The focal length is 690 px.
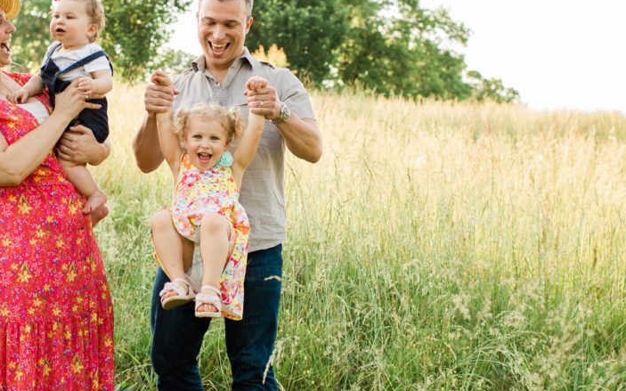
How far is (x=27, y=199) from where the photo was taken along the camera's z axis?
2416mm

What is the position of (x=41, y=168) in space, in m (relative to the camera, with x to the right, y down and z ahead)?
(-1.00, -0.10, 2.45)

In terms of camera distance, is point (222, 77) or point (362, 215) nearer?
point (222, 77)

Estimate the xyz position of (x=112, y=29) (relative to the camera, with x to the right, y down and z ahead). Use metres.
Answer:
(-6.16, -5.10, 20.52)

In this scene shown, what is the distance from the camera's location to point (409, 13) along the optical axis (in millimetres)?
35225

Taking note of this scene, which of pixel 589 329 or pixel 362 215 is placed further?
pixel 362 215

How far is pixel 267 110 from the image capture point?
245 centimetres

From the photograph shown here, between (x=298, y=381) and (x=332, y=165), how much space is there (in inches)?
121

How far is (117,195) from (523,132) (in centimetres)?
691

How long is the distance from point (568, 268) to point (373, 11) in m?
30.9

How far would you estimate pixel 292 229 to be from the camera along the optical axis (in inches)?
179

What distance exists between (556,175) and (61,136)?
14.5ft

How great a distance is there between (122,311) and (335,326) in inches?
47.2

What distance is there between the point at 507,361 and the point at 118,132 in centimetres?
540

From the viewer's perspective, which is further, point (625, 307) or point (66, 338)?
point (625, 307)

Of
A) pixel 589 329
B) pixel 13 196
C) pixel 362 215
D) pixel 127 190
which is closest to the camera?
pixel 13 196

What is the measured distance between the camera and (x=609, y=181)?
5748mm

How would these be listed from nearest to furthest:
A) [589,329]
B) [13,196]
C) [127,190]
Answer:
[13,196], [589,329], [127,190]

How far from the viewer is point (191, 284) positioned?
254 centimetres

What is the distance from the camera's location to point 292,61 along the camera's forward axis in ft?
81.1

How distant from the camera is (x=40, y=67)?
109 inches

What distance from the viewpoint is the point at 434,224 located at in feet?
14.5

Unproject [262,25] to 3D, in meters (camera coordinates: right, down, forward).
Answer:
(-1.82, -6.07, 24.23)
